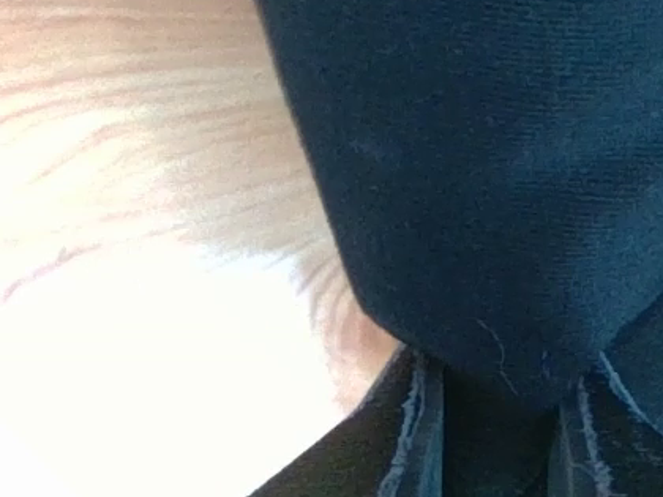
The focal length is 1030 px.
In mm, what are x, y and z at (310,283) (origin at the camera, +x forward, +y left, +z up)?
(163, 3, -5)

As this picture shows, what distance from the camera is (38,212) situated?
0.469 feet

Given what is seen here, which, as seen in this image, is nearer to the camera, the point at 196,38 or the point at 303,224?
the point at 196,38

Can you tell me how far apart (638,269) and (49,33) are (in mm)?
78

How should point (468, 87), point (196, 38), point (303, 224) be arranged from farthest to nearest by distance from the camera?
point (303, 224)
point (196, 38)
point (468, 87)

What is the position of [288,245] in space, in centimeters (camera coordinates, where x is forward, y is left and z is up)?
(15.8, 0.6, 0.1)

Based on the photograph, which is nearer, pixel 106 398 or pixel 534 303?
pixel 534 303

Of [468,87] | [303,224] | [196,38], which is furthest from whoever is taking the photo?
[303,224]

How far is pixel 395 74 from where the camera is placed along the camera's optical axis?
110 millimetres

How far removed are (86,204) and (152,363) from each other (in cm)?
3.0

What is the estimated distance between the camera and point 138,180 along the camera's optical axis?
0.474ft

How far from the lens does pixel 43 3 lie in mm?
128

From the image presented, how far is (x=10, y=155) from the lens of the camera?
0.14 m

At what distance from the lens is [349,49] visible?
0.362 feet

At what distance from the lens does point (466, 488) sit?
0.13 m

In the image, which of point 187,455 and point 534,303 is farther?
point 187,455

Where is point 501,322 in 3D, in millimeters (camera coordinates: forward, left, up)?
(122, -21, -9)

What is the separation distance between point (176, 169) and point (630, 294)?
0.209 ft

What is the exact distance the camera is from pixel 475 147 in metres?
0.11

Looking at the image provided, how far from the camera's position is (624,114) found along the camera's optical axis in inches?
4.50

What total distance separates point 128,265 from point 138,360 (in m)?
0.02
